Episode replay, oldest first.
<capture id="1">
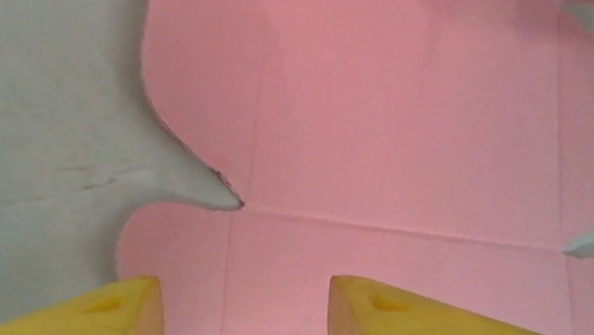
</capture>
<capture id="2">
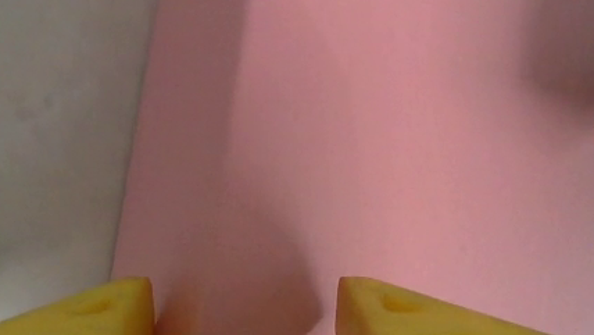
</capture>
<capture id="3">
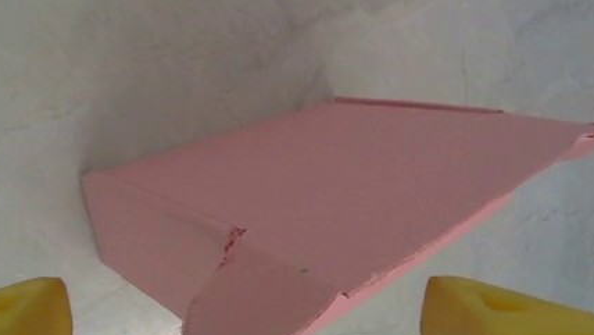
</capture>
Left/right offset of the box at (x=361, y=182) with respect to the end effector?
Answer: 1.5 in to the right to line up with the box at (x=361, y=182).
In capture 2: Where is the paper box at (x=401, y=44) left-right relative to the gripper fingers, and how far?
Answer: 1.2 in to the right, more or less.
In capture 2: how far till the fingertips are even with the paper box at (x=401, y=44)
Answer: Approx. 1.3 in.
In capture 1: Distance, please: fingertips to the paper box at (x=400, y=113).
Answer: About 4.0 in from the paper box at (x=400, y=113).
